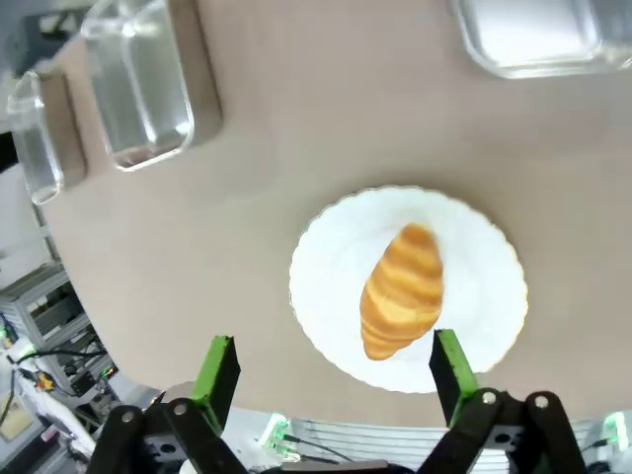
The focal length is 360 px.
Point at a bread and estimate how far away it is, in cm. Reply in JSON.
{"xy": [402, 288], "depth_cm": 27.3}
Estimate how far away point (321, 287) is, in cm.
34.2
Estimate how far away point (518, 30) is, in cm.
19.8
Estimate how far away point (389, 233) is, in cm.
29.4
